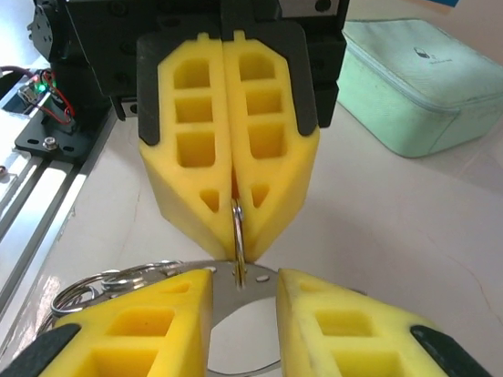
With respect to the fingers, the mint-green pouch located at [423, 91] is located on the right.
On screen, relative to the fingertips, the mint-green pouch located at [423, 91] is higher.
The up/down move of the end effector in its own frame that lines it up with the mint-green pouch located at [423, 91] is 5.1 centimeters down.
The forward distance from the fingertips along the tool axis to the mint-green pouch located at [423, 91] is 36.7 centimeters.
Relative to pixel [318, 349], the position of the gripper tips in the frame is higher.
